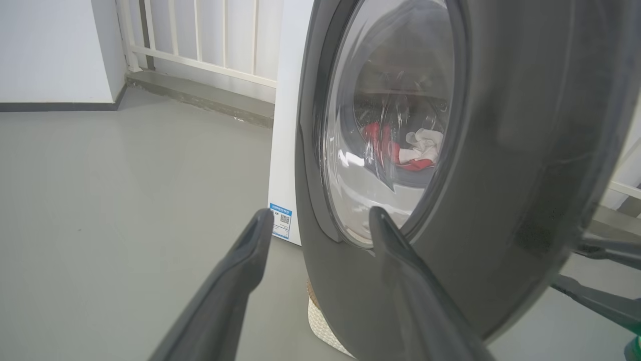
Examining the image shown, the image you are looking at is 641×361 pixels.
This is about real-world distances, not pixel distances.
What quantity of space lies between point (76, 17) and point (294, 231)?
4.774ft

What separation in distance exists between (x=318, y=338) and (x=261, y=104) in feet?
3.974

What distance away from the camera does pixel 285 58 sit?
0.464m

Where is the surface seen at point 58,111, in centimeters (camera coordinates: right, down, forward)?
(-139.5, -34.0, 124.8)

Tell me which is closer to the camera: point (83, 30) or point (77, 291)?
point (77, 291)

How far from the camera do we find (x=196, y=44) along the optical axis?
1.307 metres

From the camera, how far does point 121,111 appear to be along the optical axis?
1.342 metres

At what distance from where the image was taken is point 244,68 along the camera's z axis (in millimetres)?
1299

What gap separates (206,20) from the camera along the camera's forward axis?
1217mm

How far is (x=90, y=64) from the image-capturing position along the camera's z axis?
1191 millimetres

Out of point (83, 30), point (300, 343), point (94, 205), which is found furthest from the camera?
point (83, 30)

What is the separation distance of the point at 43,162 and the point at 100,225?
0.501m

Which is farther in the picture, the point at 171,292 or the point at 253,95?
the point at 253,95

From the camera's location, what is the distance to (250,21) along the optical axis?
45.76 inches

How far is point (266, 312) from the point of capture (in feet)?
1.823

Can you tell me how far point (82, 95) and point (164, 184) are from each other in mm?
918

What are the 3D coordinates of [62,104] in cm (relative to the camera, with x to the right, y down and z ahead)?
(-135.8, -37.4, 123.5)

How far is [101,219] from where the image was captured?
0.688 m

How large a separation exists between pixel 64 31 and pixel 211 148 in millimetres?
916

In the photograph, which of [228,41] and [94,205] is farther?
[228,41]

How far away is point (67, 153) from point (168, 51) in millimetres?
786

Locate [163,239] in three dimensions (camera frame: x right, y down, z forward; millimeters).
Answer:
(-430, 178, 670)

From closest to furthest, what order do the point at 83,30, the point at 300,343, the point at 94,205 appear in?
the point at 300,343 < the point at 94,205 < the point at 83,30
